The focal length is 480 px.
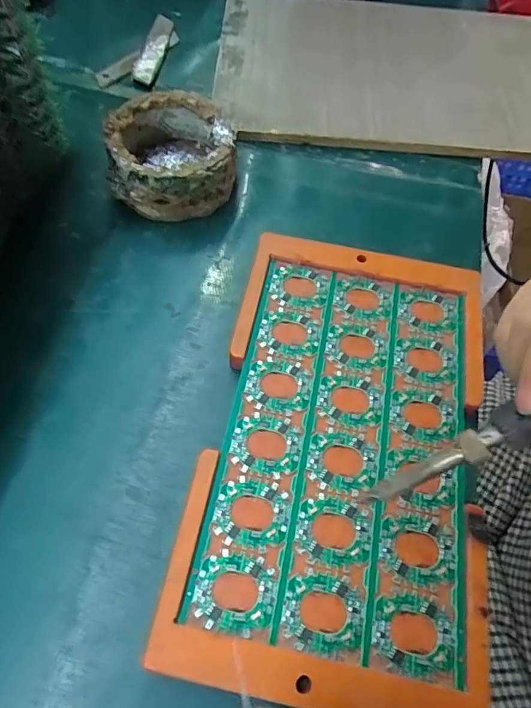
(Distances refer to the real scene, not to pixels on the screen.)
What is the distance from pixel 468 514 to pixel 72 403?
0.210 metres

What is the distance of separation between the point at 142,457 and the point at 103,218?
0.170m

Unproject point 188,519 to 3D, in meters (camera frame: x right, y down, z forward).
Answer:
(-0.036, 0.077, 0.221)

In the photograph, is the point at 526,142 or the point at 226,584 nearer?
the point at 226,584

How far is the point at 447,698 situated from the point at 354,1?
52.6cm

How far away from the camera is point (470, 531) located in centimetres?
22.2

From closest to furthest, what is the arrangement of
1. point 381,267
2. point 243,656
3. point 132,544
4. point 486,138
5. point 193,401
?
point 243,656 → point 132,544 → point 193,401 → point 381,267 → point 486,138

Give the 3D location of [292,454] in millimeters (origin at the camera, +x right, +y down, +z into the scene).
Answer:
(13, 51, 240)

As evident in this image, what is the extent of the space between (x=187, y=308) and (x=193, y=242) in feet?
0.172

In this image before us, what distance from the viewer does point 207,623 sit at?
203 mm

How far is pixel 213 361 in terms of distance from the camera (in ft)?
0.907

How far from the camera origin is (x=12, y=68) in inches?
10.77

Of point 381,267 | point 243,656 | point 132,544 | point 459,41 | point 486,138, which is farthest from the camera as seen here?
point 459,41

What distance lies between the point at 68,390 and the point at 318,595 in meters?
0.166

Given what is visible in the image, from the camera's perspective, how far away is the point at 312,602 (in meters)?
0.210

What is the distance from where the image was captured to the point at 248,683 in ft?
0.622

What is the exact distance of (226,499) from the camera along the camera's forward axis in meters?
0.228

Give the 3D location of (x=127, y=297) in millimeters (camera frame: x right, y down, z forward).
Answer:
(-85, -34, 291)

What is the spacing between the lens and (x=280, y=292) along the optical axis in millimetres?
287

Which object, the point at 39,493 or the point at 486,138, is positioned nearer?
the point at 39,493

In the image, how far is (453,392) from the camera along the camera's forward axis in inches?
10.32

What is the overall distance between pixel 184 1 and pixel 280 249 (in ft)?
1.055

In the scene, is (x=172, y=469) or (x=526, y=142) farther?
(x=526, y=142)
